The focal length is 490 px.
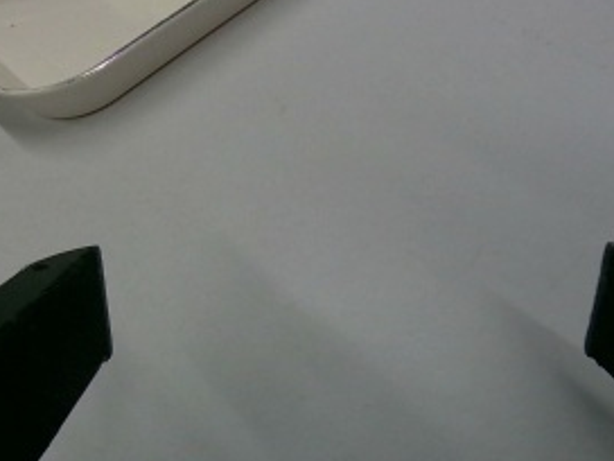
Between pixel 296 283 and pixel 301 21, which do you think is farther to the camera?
pixel 301 21

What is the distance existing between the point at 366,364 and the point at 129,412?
5.5 cm

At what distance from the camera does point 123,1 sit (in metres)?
0.20

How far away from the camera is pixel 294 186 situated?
142 mm

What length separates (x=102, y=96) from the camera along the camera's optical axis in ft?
0.54

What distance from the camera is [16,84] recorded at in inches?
7.08

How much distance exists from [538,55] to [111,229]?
14.6 cm

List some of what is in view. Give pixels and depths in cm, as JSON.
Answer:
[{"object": "square white tray", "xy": [163, 50], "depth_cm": 17.1}]

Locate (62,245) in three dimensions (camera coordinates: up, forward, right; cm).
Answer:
(-0.4, 14.0, -7.0)

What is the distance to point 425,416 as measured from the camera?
0.10 metres

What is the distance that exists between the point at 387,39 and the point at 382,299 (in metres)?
0.10

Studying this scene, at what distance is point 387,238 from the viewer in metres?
0.13

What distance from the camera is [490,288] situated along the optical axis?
0.12 metres

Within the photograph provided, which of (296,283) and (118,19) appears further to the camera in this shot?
(118,19)

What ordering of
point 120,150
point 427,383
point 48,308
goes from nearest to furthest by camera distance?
point 48,308 < point 427,383 < point 120,150

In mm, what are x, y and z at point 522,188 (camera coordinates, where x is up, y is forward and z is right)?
(11, 133, 58)

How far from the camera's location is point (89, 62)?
183mm

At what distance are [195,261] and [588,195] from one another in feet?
0.35
